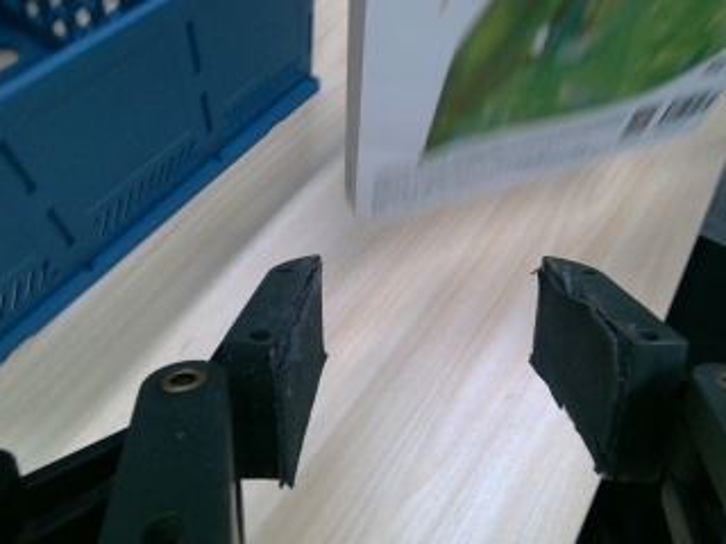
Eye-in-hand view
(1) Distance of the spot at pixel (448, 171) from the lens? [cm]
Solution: 19.4
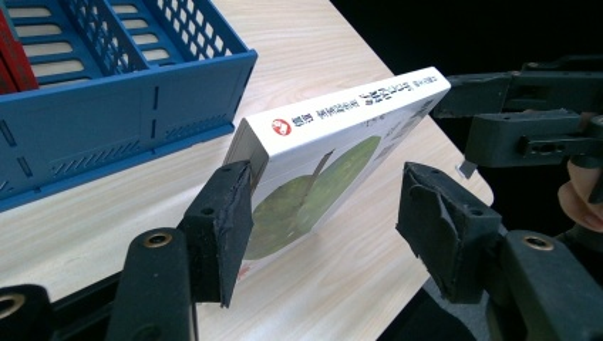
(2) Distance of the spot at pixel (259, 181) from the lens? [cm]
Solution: 9.6
